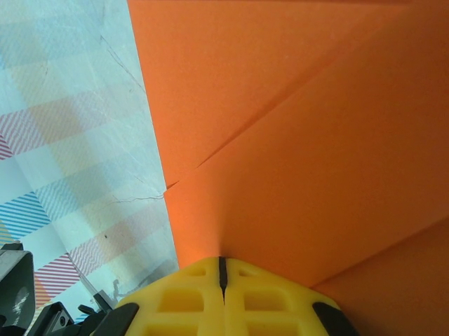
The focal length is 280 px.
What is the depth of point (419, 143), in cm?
3.8
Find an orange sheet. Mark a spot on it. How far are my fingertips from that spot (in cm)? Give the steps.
Where the fingertips would meet: at (225, 272), depth ≈ 9.3 cm
Orange sheet: at (339, 175), depth ≈ 4.9 cm
Ahead = object depth - fingertip depth = 4.9 - 9.3 = -4.4 cm
Right of the fingertips ≈ 1.9 cm
Down from the fingertips ≈ -3.4 cm
Straight-line distance = √(ahead² + right² + down²) = √((-4.4)² + 1.9² + (-3.4)²) = 5.9 cm
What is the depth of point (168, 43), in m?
0.065
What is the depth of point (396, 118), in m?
0.039
